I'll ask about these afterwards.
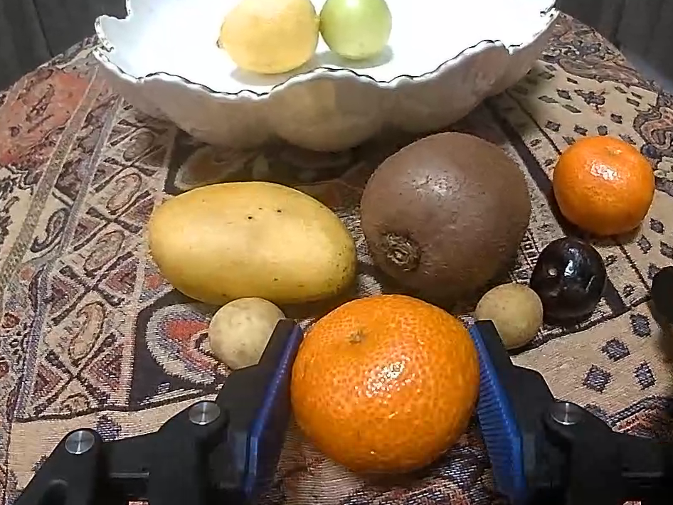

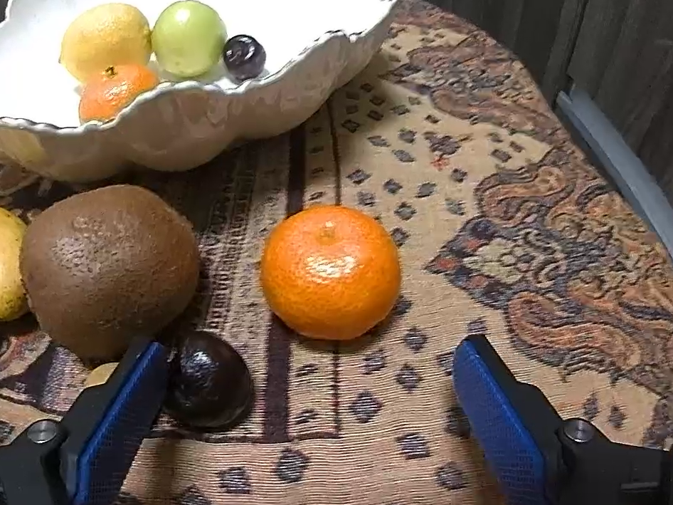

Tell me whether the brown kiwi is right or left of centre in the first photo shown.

right

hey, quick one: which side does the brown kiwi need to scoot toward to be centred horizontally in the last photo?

right

